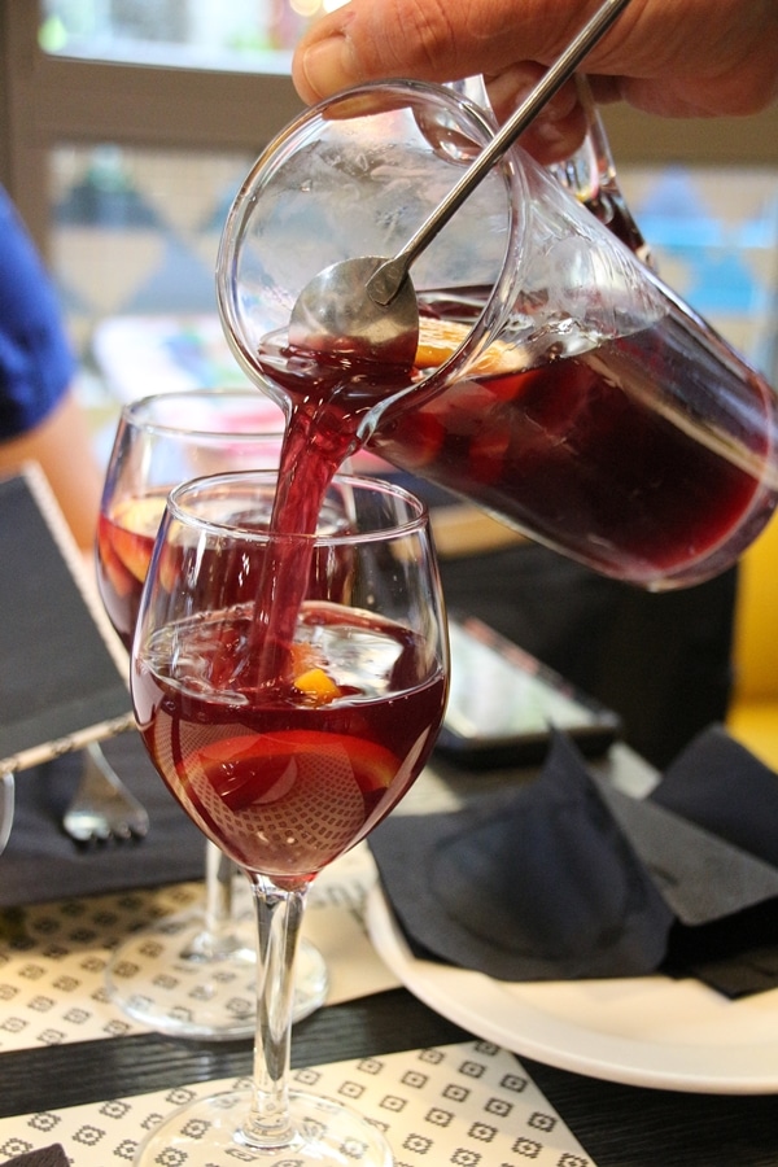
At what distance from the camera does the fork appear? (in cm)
I'd say 73.3 centimeters.

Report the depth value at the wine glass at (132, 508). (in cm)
That's 68.1 centimeters.

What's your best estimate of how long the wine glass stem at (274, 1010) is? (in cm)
I'd guess 6.9 centimeters.

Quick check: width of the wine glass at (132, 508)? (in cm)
About 6.9 centimeters across.

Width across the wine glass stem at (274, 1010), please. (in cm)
My estimate is 0.8 centimeters.

